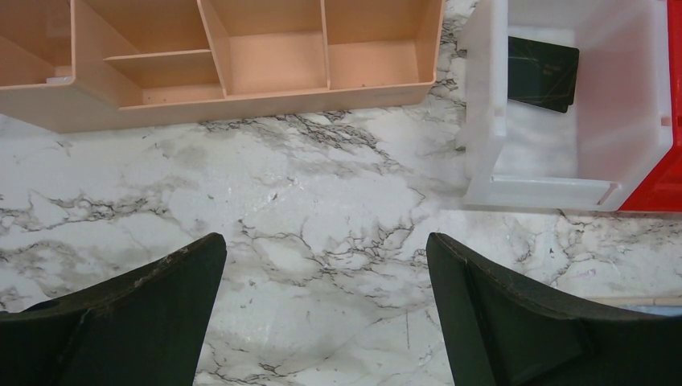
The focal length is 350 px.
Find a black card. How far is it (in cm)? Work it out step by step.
Pixel: (543, 62)
Opposite edges: (535, 105), (546, 43)
Size in pixels = √((546 - 535)² + (105 - 43)²) = 63 px
True size ≈ 5.8 cm
Distance = focal length · true size / size in pixels = 350 · 5.8 / 63 = 32.2 cm
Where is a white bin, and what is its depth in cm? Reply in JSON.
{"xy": [572, 160], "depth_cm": 30.3}
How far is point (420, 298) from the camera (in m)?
0.29
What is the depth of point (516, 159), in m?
0.30
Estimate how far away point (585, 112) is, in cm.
29.7
